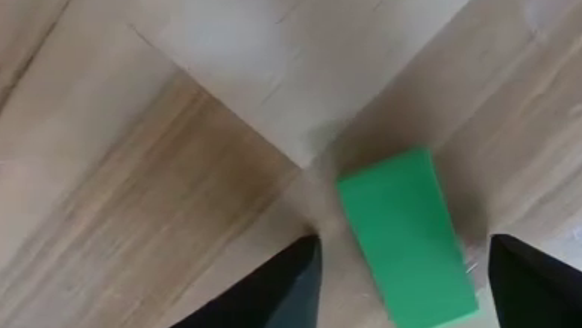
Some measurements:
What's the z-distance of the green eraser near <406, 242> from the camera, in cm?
about 10.2 centimetres
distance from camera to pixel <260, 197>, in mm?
about 102 millimetres
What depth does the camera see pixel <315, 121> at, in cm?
about 9.6 centimetres
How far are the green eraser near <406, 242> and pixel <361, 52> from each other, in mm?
about 41 millimetres
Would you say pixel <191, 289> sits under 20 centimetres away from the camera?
yes
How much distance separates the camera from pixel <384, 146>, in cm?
about 9.7 centimetres
